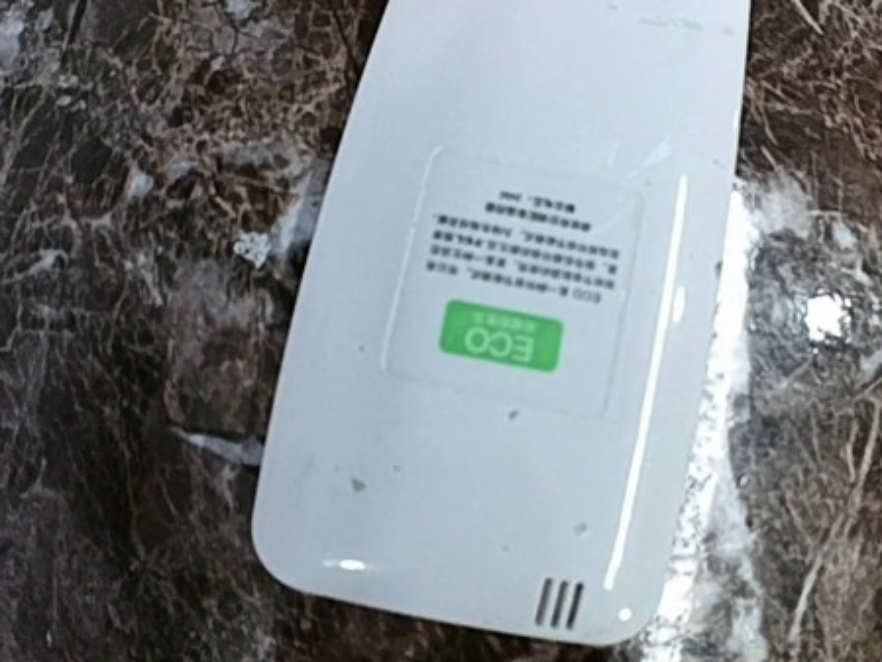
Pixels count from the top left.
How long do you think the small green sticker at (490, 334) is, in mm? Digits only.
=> 15
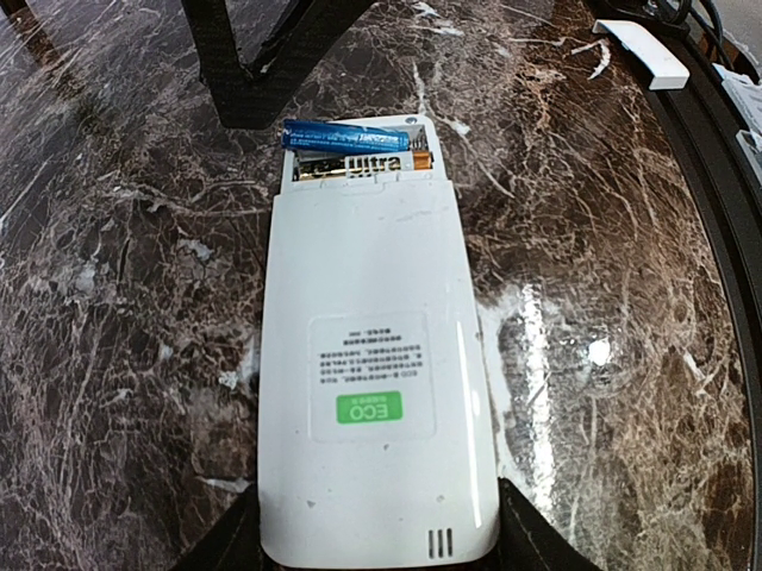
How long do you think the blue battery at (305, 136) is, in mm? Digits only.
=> 42
